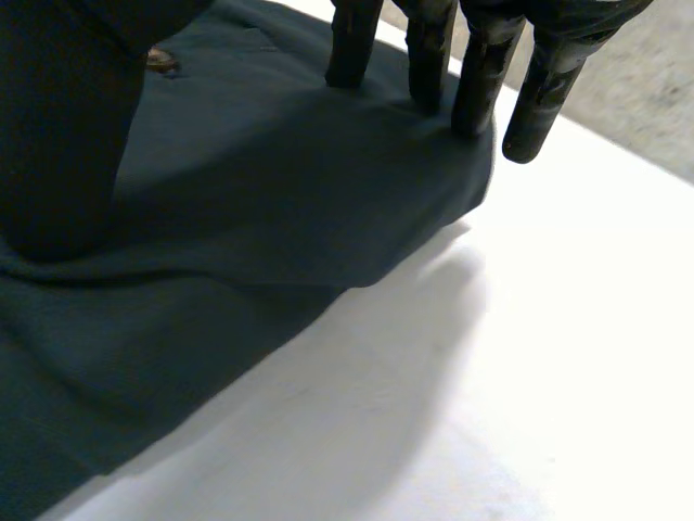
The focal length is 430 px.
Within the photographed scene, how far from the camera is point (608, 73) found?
1.742 ft

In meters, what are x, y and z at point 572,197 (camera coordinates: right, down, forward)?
(0.238, -0.062, 0.442)

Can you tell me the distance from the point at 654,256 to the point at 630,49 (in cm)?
27.2

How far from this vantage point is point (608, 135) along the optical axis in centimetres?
55.4

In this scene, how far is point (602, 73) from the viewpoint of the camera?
0.54 meters

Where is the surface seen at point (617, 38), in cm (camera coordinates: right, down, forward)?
(33.3, -26.5, 51.3)

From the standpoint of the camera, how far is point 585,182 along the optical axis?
46.7 cm

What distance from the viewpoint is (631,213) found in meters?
0.45

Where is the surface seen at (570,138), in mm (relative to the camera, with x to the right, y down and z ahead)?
(284, -148, 529)

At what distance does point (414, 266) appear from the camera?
323mm

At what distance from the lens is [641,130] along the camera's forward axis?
53.3cm

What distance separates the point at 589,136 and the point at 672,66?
0.354 feet

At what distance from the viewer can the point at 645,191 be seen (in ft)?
1.60

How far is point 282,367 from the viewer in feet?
0.81
